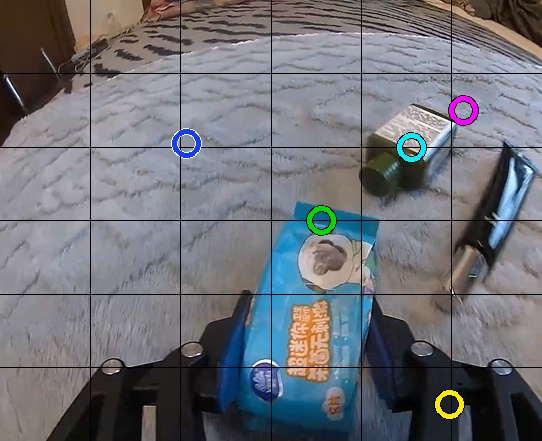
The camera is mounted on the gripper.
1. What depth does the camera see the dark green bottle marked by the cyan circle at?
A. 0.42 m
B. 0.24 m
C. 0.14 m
C.
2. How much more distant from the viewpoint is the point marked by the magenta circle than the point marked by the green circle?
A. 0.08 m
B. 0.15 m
A.
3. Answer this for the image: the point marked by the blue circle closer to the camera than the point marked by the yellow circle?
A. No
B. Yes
A.
